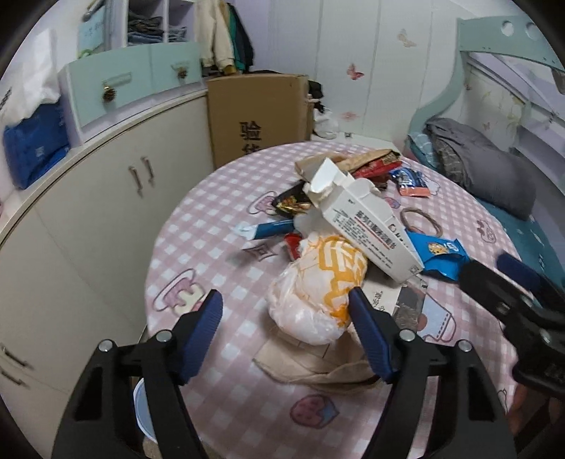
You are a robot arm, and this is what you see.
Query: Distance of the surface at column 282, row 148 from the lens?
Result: 408 millimetres
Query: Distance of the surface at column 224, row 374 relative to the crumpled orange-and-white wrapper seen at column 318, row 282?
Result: 97 millimetres
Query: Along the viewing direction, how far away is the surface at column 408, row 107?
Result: 1231 millimetres
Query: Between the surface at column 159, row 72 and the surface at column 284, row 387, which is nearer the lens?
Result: the surface at column 284, row 387
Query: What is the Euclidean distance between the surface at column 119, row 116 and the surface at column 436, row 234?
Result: 935 millimetres
